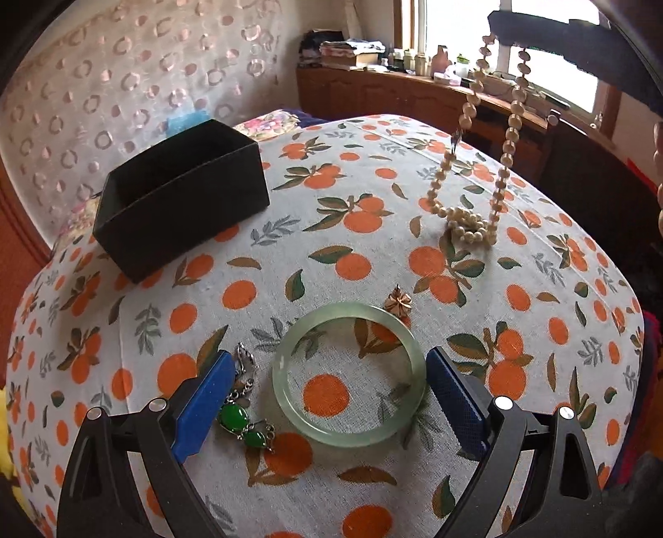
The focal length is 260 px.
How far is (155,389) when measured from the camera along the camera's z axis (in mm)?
107

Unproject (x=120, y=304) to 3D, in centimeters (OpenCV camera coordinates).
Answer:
(-15.6, 1.7, 14.1)

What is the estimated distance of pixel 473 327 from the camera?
0.13 meters

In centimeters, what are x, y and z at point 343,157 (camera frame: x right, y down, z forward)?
(1.3, -12.8, 24.1)

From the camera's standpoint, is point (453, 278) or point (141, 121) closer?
point (453, 278)

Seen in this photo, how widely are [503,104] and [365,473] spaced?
1365 mm

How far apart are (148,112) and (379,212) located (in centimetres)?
201.5

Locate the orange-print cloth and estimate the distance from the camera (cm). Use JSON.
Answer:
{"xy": [387, 241], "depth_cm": 16.6}

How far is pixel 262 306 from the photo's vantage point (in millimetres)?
139

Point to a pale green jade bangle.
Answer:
(349,374)

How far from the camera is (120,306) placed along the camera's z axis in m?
0.14

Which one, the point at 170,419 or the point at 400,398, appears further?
the point at 400,398

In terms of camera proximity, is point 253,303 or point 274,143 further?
point 274,143

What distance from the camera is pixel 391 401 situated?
106 millimetres

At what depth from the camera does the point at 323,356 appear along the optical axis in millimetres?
121

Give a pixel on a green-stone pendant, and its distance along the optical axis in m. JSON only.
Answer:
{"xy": [242, 417], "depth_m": 0.098}

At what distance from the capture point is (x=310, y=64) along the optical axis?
4.838 feet

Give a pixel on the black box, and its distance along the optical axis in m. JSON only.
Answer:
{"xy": [178, 194], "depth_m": 0.135}

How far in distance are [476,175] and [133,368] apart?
34.3cm

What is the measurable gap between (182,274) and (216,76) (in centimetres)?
202.1

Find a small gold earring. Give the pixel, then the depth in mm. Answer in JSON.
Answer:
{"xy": [398, 302], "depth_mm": 132}

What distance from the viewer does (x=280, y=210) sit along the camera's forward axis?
190 millimetres
